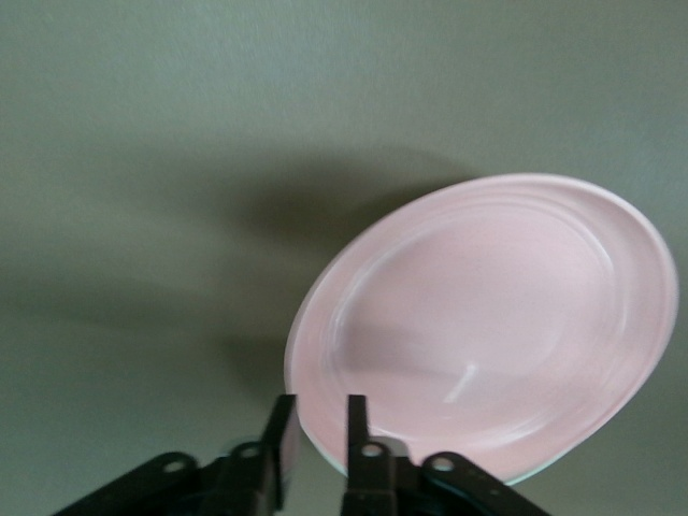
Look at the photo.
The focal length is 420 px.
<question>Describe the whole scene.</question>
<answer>A pale pink, round plate or shallow dish appears tilted at the right, with a gripper's two black jaws at the bottom edge near its rim. Behind it is a plain grey-green surface with soft, dark shadows to the left.</answer>
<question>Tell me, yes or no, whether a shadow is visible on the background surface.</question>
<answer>Yes, a shadow is visible on the surface.</answer>
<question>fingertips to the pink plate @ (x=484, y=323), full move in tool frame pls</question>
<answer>9 cm right, 2 cm up and 7 cm forward</answer>
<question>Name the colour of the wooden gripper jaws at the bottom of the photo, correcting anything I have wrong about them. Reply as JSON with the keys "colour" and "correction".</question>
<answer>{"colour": "black", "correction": "The gripper jaws do not look wooden; they are dark, with what look like screws or bolts."}</answer>
